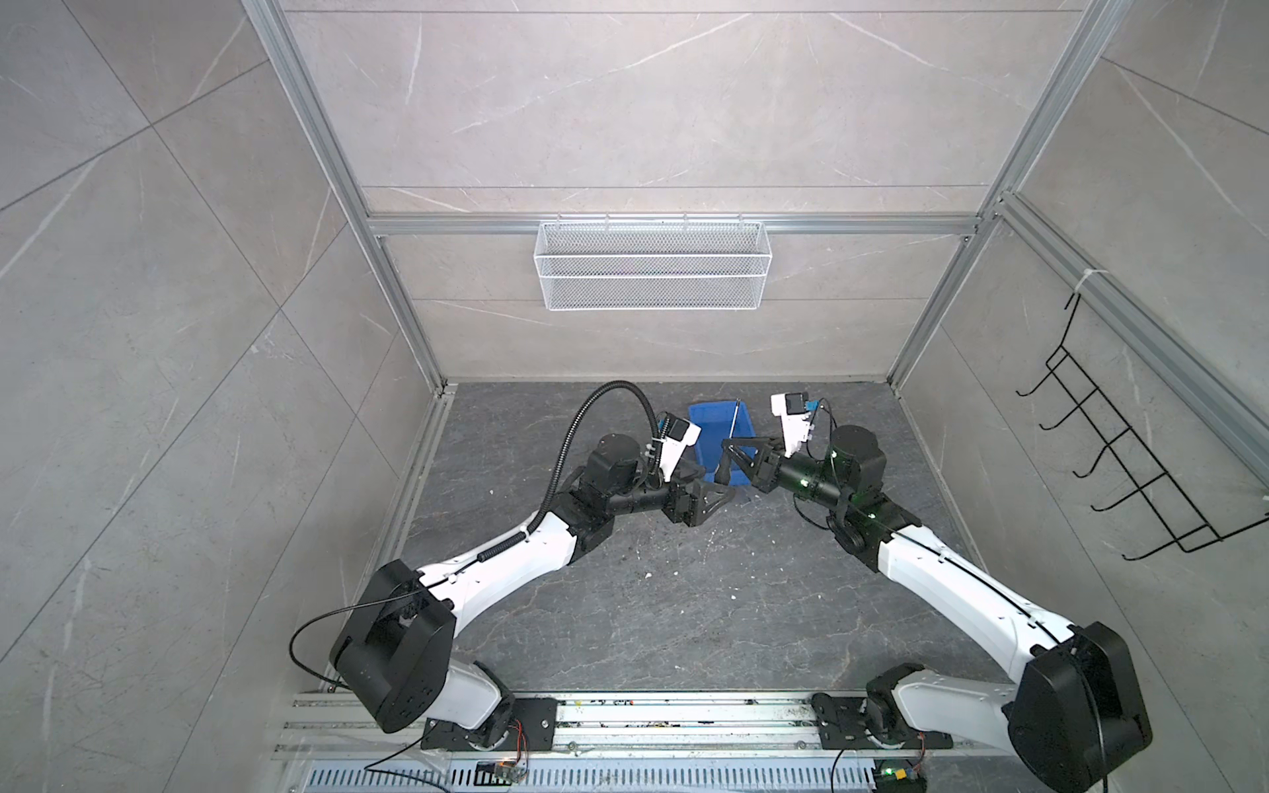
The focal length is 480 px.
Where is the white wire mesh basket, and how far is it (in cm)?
(723, 269), 90.5 cm
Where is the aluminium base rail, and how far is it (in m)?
(561, 740), 0.738 m
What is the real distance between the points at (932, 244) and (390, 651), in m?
1.147
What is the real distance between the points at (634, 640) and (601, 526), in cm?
33.0
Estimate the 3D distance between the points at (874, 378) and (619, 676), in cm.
96.7
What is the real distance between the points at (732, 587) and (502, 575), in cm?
52.4
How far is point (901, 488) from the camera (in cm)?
103.8
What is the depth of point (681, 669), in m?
0.805
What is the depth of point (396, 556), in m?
0.953
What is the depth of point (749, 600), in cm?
88.0
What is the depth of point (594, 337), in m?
1.177
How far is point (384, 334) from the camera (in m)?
1.047
